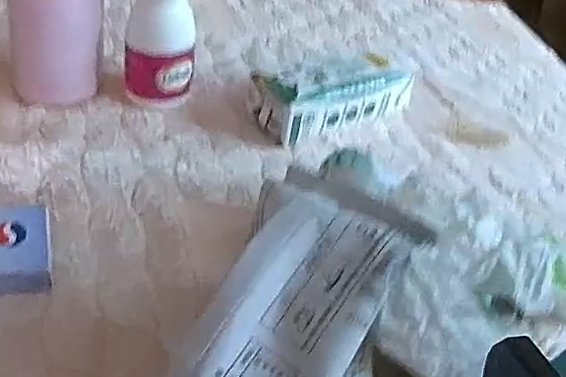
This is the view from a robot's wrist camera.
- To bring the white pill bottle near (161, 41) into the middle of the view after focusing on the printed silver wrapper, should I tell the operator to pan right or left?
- left
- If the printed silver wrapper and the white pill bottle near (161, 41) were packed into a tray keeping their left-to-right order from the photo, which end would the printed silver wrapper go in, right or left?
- right
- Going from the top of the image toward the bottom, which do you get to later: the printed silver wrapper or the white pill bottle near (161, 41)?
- the printed silver wrapper
